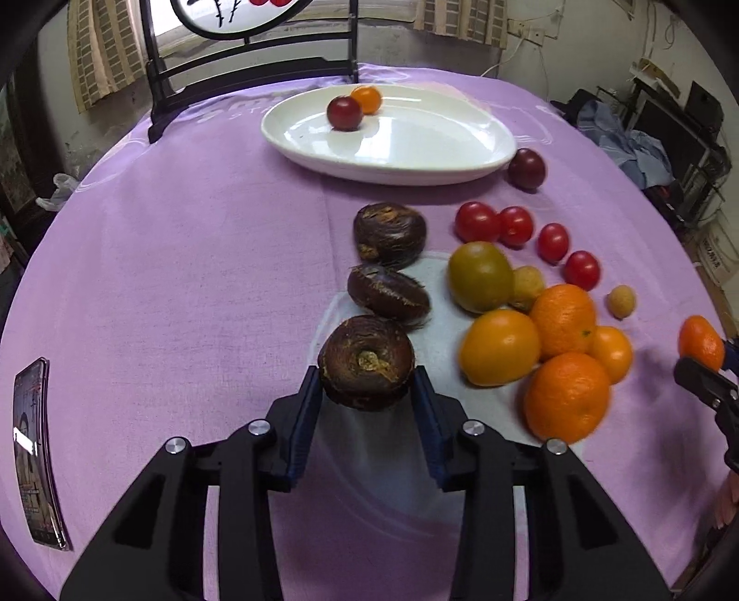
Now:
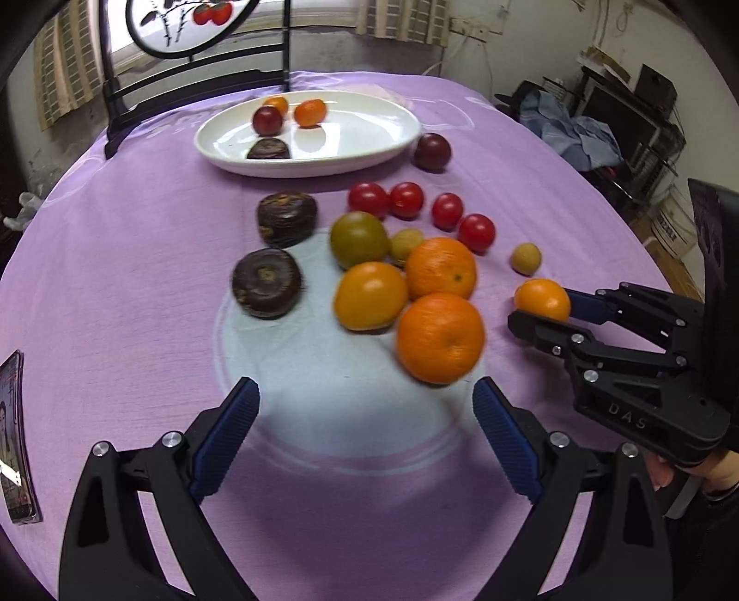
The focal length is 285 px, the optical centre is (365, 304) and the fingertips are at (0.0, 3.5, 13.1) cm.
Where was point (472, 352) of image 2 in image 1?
[596, 419]
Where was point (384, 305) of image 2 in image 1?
[521, 364]
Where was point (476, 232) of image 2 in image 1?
[584, 272]
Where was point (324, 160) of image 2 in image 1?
[420, 169]
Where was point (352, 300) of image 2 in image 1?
[486, 354]
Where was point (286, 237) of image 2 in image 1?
[393, 261]
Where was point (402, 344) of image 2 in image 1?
[532, 403]
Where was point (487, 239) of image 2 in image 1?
[593, 280]
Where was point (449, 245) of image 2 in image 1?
[576, 295]
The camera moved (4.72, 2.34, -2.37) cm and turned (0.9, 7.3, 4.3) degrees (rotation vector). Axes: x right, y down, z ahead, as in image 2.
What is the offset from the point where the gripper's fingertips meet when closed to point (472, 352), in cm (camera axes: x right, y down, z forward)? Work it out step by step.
In image 1: (596, 419)
Lens distortion: too large to triangulate
Depth by eye ≈ 12.4 cm
Right of the camera ≈ 5.0 cm
Down from the camera ≈ 2.3 cm
Offset = (right, down, depth) - fingertips = (5.0, 2.3, 12.4) - (0.0, 3.5, 13.1) = (5.0, -1.2, -0.7) cm
Between the fingers? maybe
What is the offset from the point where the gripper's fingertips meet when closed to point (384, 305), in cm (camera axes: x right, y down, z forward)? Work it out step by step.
In image 1: (521, 364)
Lens distortion: too large to triangulate
Depth by eye ≈ 14.3 cm
Right of the camera = (x - centre x) · depth / focal length = (384 - 365) · 14.3 / 285 = 1.0 cm
Down from the camera = (y - centre y) · depth / focal length = (305 - 304) · 14.3 / 285 = 0.1 cm
Offset = (right, down, depth) - fingertips = (1.0, 0.1, 14.3) - (0.0, 3.5, 13.1) = (1.0, -3.4, 1.2) cm
Between the fingers? no
